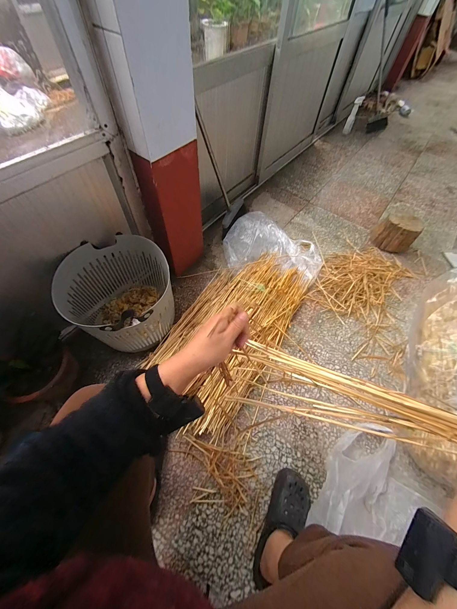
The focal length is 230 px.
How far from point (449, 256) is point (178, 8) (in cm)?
153.1

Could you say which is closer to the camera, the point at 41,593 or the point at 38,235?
the point at 41,593

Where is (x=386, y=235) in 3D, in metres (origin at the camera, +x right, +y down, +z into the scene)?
(0.829, -0.360, 1.224)

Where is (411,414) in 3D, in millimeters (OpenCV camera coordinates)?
(254, 153, 324)

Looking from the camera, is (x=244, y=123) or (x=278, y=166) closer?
(x=244, y=123)

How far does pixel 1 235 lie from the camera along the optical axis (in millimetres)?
627

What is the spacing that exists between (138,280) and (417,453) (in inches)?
44.13

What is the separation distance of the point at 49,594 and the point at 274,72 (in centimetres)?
166.4

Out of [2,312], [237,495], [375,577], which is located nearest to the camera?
[375,577]

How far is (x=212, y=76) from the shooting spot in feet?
2.804

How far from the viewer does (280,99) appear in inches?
49.42

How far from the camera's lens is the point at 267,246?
121.8 cm

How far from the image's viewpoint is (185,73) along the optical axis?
0.605 metres

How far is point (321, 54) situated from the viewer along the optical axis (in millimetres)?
1370

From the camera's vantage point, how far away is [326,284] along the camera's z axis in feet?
3.672

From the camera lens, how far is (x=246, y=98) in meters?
1.099

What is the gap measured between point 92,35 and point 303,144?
1.742 metres

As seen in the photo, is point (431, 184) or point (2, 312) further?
point (431, 184)

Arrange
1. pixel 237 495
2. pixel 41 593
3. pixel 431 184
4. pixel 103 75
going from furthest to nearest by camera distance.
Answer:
pixel 431 184, pixel 237 495, pixel 103 75, pixel 41 593

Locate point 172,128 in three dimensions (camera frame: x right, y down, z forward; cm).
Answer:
(-16.0, -50.7, 67.2)

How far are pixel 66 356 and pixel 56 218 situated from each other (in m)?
0.428

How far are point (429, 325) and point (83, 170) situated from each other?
1.268 metres

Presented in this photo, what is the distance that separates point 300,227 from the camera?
1.361 metres
